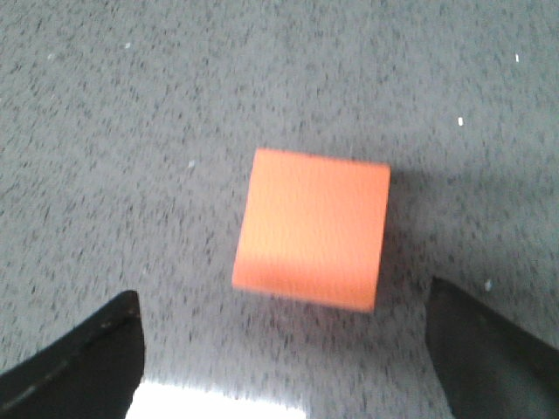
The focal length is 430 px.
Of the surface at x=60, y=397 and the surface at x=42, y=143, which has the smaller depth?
surface at x=60, y=397

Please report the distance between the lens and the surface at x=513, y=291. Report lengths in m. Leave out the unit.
0.227

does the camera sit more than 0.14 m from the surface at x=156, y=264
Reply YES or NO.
YES

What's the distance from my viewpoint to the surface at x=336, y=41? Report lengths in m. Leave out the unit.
0.275

